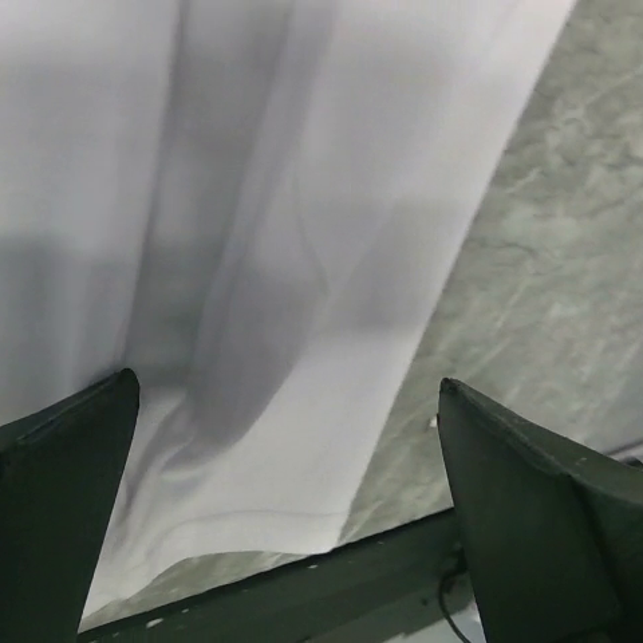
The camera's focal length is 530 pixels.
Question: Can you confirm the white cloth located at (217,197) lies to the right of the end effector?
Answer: no

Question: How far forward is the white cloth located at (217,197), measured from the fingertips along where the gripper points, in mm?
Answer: around 33 millimeters

